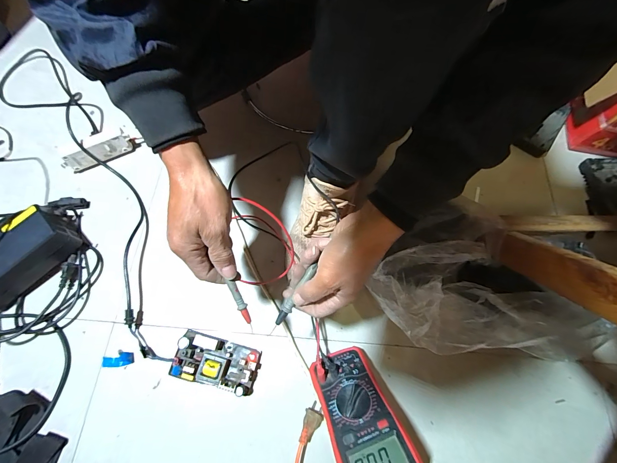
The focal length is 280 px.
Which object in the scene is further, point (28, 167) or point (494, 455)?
point (28, 167)

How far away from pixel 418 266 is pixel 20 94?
2.995ft

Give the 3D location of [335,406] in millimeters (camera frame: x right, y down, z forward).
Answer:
(36, 231, 374)

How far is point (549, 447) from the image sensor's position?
41.8 centimetres

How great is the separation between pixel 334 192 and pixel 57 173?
0.562 metres

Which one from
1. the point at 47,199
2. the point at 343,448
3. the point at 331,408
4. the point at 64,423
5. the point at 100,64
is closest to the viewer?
the point at 100,64

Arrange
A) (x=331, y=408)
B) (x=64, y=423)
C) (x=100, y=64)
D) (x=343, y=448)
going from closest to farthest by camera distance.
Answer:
1. (x=100, y=64)
2. (x=343, y=448)
3. (x=331, y=408)
4. (x=64, y=423)

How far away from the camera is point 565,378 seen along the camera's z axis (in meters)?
0.451

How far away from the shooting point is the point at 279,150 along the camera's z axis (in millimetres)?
584

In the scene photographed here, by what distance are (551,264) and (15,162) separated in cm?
92.3

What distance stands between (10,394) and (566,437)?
0.802 metres

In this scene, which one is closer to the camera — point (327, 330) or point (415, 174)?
point (415, 174)

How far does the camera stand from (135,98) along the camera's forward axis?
26.0cm

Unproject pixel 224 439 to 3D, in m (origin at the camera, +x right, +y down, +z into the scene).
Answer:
(-0.124, 0.306, 0.419)

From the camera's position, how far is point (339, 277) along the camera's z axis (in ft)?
0.948

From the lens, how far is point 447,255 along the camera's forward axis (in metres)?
0.406

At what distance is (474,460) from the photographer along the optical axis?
0.413m

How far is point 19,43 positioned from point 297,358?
944 mm

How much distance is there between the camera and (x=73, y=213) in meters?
0.533

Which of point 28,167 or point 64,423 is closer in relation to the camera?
point 64,423

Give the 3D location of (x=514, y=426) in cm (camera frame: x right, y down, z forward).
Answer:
(31.2, 29.6, 43.0)

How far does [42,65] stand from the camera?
646 mm

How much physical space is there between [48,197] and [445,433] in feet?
2.637
